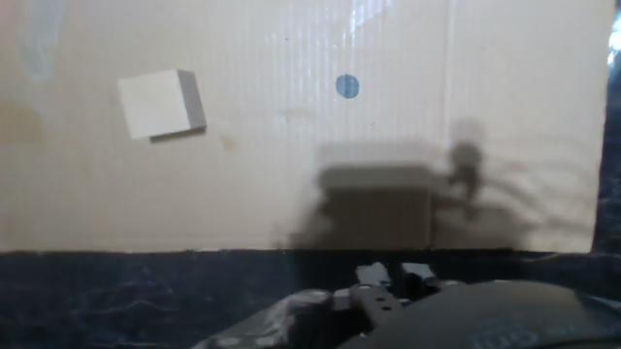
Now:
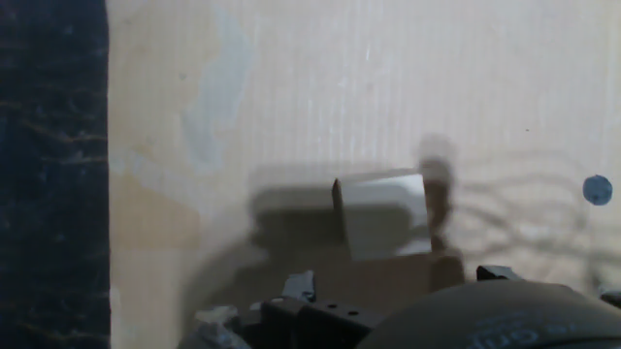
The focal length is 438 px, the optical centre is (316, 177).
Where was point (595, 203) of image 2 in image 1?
[345, 96]
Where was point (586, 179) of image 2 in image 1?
[337, 78]
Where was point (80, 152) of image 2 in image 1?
out of view
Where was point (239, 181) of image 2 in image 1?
[65, 88]
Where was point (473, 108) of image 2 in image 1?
[243, 22]
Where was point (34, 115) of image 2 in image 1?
out of view
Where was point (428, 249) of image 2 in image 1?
[186, 128]
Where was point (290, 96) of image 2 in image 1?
[98, 17]
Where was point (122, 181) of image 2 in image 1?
out of view
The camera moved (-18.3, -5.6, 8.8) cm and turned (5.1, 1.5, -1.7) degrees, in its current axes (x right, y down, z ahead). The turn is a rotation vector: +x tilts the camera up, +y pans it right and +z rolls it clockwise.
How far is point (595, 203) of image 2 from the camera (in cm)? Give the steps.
Same point in image 1: (345, 96)
Lens distortion: small
Corrected for the turn = (345, 96) rotated by (-5.1, -1.5, 1.7) degrees = (335, 137)
Shift in x = 335 - 595 = -260 px
Pixels from centre = 335 - 316 = 19 px
Depth = (focal length * move right - pixels from centre * move ahead) / shift = (438 * (-18.3) - 19 * 8.8) / (-260) = (-8015.4 - 167.2) / (-260) = -8182.6 / (-260) = 31.5 cm
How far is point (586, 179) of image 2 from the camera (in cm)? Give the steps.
Same point in image 1: (337, 78)
Lens distortion: small
Corrected for the turn = (337, 78) rotated by (-5.1, -1.5, 1.7) degrees = (328, 119)
Shift in x = 328 - 586 = -258 px
Pixels from centre = 328 - 316 = 12 px
Depth = (focal length * move right - pixels from centre * move ahead) / shift = (438 * (-18.3) - 12 * 8.8) / (-258) = (-8015.4 - 105.6) / (-258) = -8121 / (-258) = 31.5 cm
